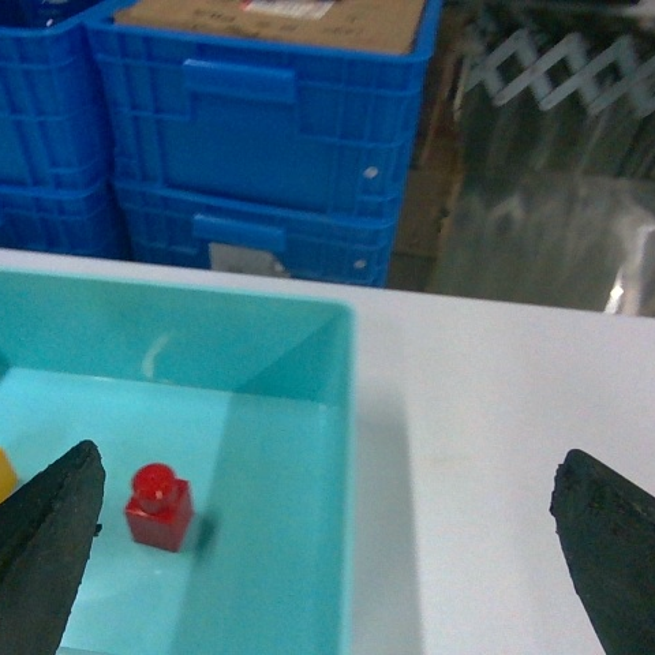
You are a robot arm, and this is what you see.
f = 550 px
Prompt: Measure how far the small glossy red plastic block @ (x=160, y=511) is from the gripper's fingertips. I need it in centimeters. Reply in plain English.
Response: Straight-line range from the fingertips to the small glossy red plastic block @ (x=160, y=511): 24.4 centimeters.

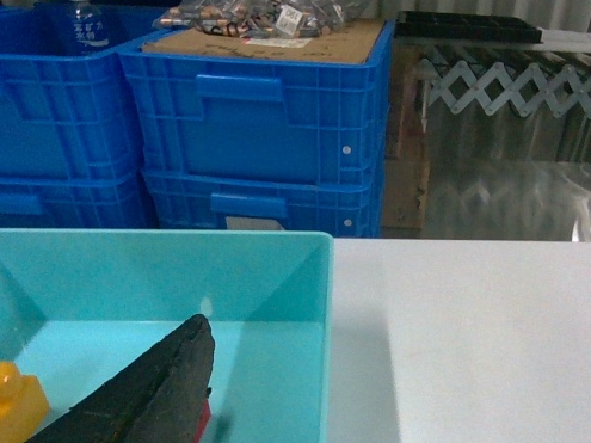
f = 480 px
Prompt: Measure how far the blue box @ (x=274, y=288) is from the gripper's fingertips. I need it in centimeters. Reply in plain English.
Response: Straight-line range from the fingertips to the blue box @ (x=274, y=288): 36.1 centimeters.

